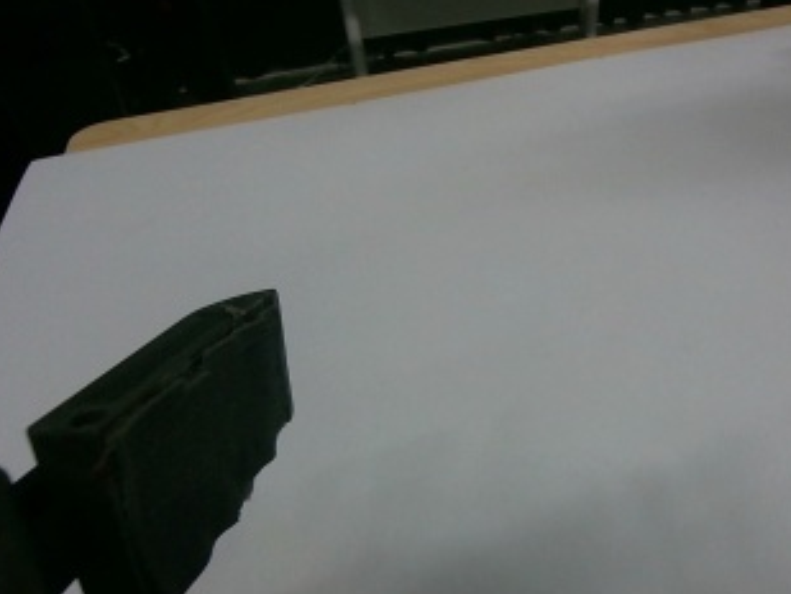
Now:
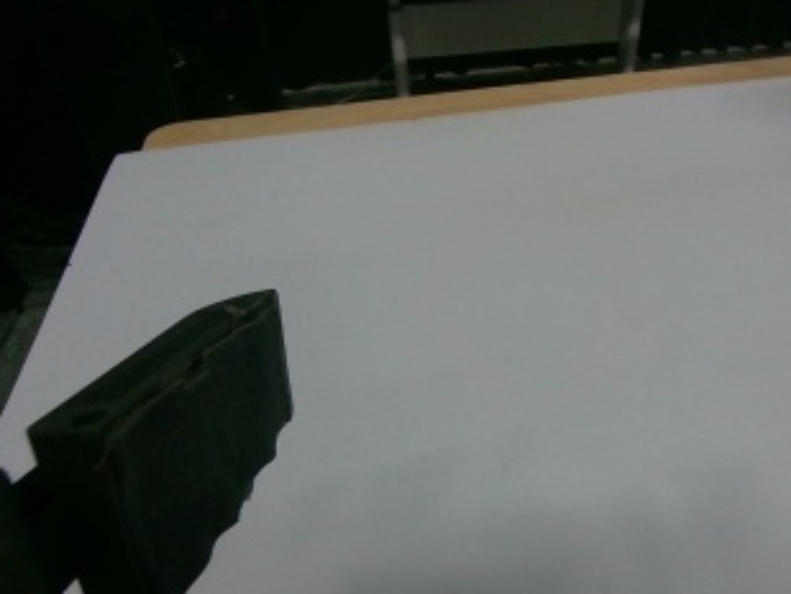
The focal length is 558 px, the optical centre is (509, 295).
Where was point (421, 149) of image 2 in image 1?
[363, 134]
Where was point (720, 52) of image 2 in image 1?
[683, 13]
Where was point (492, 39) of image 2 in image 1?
[450, 13]
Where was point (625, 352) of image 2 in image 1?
[578, 335]
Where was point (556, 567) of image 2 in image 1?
[507, 571]
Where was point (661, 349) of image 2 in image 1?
[616, 329]
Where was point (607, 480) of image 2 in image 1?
[560, 473]
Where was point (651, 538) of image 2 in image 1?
[606, 533]
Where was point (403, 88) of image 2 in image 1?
[361, 69]
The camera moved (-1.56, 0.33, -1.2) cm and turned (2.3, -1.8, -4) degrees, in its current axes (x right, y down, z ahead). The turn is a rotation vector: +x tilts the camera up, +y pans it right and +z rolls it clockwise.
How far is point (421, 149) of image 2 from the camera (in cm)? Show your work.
In image 1: (363, 134)
Lens distortion: small
Corrected for the turn = (363, 134) rotated by (-2.3, 1.8, 4) degrees = (394, 150)
Parallax in x = 394 − 421 = -27 px
Pixels from centre = 394 − 509 = -115 px
Depth = (focal length × move right − pixels from centre × move ahead) / parallax = (558 × (-1.56) − (-115) × (-1.2)) / (-27) = (-870.48 − 138) / (-27) = -1008.48 / (-27) = 37.4 cm
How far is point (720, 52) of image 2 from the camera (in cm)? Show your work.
In image 1: (683, 13)
Lens distortion: small
Corrected for the turn = (683, 13) rotated by (-2.3, 1.8, 4) degrees = (717, 51)
Parallax in x = 717 − 720 = -3 px, too small to triangulate
Estimated depth ≈ 237.8 cm
